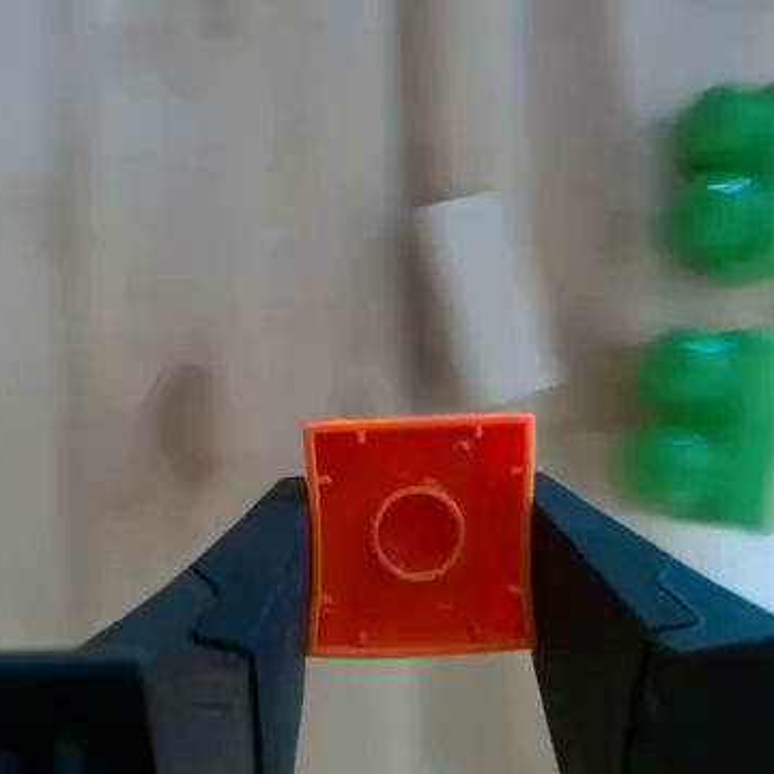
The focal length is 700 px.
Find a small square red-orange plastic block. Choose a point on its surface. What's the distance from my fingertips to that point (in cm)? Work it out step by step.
Where the fingertips would meet: at (407, 508), depth ≈ 10.9 cm
Small square red-orange plastic block: at (420, 529), depth ≈ 9.2 cm
Forward = object depth - fingertip depth = 9.2 - 10.9 = -1.7 cm
Right of the fingertips ≈ 0.0 cm
Down from the fingertips ≈ 0.0 cm
Distance = √(forward² + right² + down²) = √((-1.7)² + 0.0² + 0.0²) = 1.7 cm
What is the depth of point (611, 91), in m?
0.246
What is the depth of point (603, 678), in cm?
6.8
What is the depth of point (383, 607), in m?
0.092
